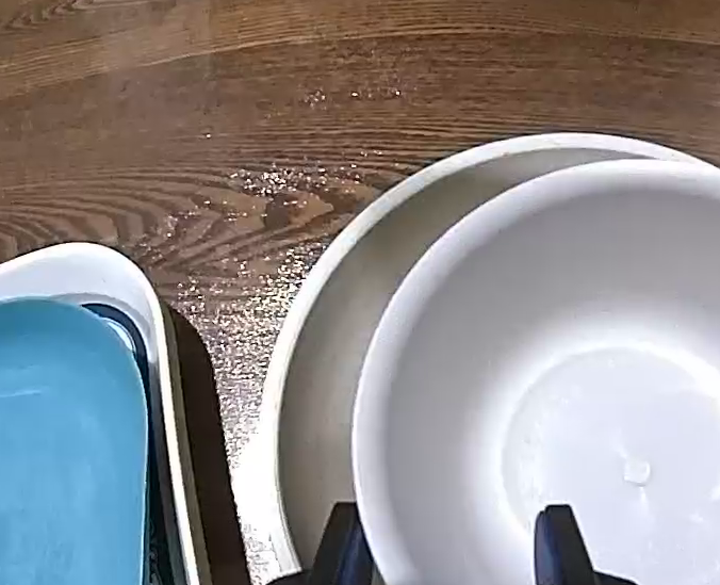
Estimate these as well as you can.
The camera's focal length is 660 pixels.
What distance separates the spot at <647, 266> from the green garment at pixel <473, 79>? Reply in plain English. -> I'd need a view that shows the green garment, and this one doesn't.
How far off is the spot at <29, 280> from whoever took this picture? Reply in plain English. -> Maybe 183 millimeters.
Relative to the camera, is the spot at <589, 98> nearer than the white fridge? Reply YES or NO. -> I can't answer that: there isn't a white fridge in the photo.
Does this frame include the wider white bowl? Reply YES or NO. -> YES.
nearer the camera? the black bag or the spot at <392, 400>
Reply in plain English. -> I can't see the black bag here.
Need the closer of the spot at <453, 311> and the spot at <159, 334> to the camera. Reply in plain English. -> The spot at <453, 311>.
